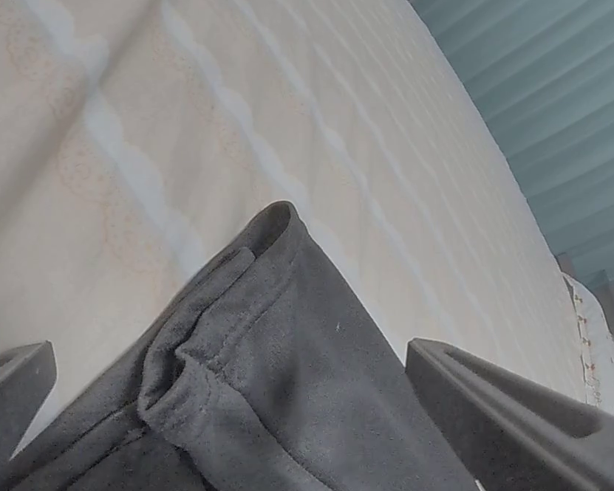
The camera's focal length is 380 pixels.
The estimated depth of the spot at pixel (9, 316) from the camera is 8.4 centimetres.
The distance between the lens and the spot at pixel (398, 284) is 26.4 centimetres.
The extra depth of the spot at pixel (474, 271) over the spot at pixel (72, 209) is 31.5 centimetres.
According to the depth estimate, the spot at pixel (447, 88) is 81.1 centimetres from the camera.
